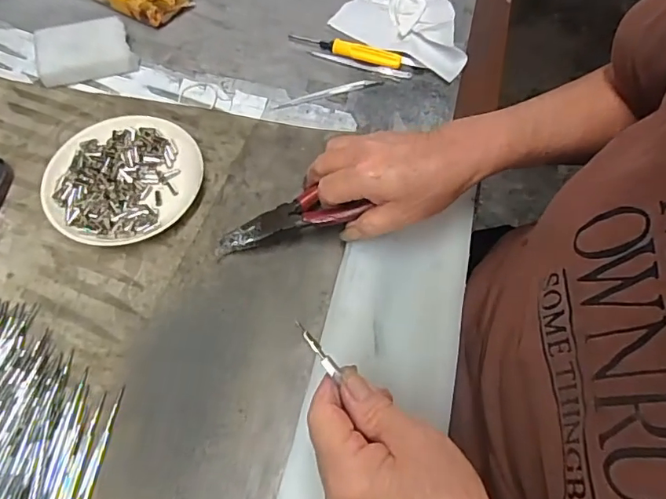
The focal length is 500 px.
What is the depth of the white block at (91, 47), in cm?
48.3
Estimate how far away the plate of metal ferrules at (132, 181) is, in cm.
40.7
